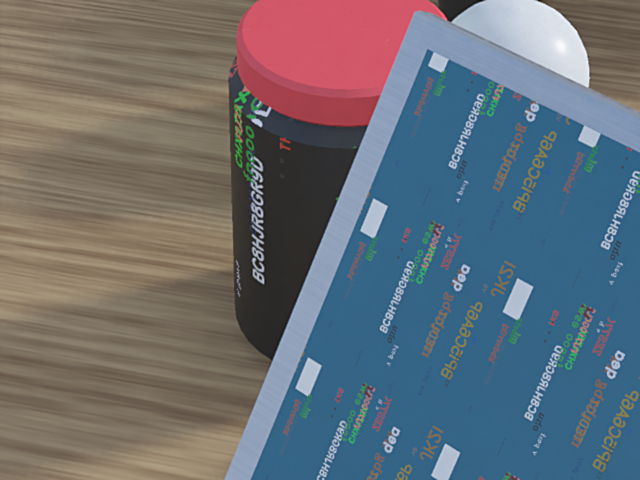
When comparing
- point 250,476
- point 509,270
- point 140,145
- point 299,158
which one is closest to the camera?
point 509,270

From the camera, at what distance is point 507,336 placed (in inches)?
19.64

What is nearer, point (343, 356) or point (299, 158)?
point (343, 356)

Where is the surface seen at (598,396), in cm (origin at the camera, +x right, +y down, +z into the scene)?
(7.6, 4.3, 48.3)

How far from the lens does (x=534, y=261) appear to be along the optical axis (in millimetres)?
495

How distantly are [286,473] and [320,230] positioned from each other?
0.329 ft

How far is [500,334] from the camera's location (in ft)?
1.641

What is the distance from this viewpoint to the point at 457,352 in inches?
19.99

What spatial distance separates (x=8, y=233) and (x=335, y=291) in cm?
23.2

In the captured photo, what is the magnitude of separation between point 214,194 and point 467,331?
0.837 feet

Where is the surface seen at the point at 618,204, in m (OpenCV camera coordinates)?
(0.081, -0.010, 0.481)

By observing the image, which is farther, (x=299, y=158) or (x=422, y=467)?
(x=299, y=158)

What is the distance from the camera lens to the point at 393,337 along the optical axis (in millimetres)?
520

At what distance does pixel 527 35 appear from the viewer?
722 millimetres

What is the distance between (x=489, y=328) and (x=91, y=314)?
0.747 feet

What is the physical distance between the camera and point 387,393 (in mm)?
521

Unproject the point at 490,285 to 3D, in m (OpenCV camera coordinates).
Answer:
(0.048, 0.013, 0.502)

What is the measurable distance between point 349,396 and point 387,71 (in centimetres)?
11.6

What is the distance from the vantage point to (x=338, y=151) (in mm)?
585

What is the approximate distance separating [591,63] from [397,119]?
319 mm

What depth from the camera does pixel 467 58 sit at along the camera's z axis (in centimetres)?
50.8

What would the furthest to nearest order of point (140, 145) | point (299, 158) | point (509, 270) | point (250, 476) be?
point (140, 145)
point (299, 158)
point (250, 476)
point (509, 270)
